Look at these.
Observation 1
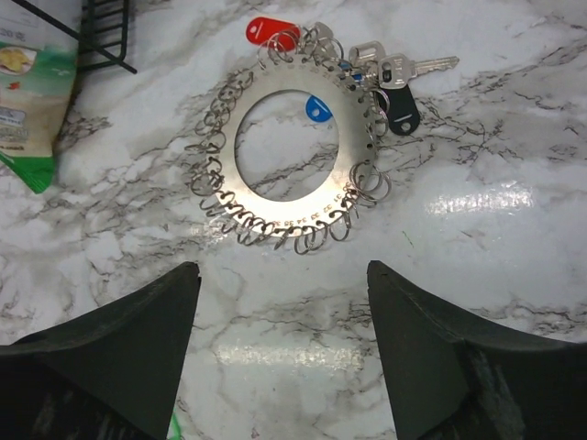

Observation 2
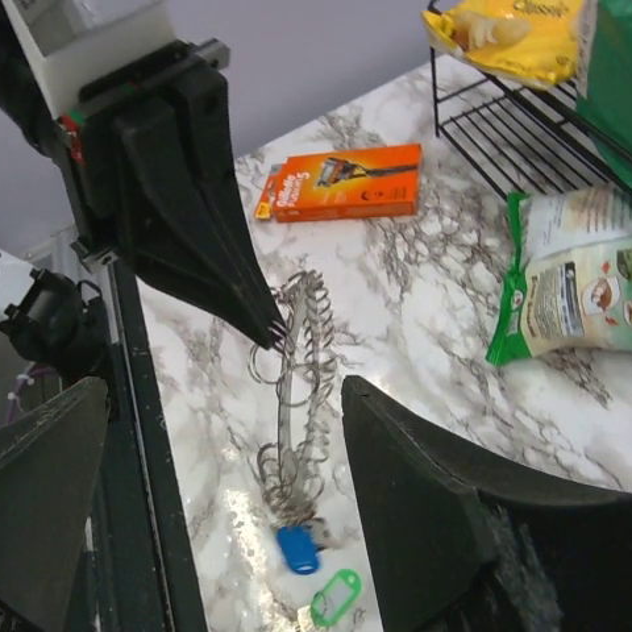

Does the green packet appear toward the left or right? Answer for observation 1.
left
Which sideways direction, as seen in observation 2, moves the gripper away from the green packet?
left
